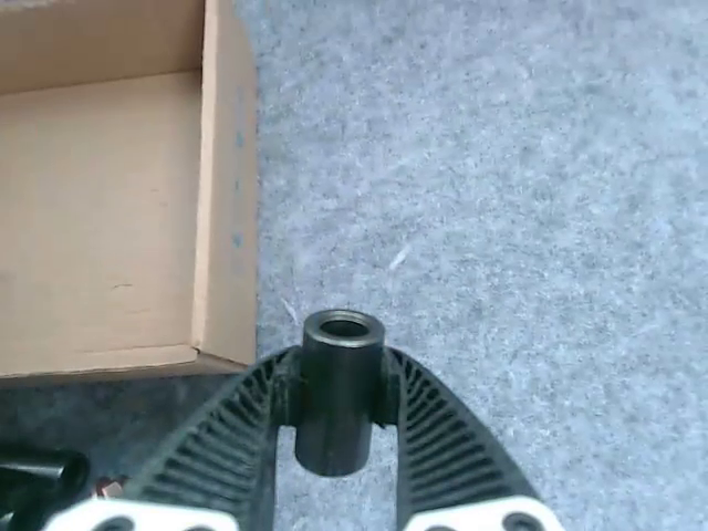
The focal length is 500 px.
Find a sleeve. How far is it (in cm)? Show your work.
Location: (337, 404)
Edge pixels: (303, 387), (387, 402)
Size in the image = √((387 - 303)² + (402 - 387)²) = 85 px
Physical size ≈ 2.0 cm
Distance = focal length × physical size / size in the image = 500 × 2.0 / 85 = 11.8 cm
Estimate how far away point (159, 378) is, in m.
0.211
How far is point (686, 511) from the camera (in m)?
0.180
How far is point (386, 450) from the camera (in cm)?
19.5
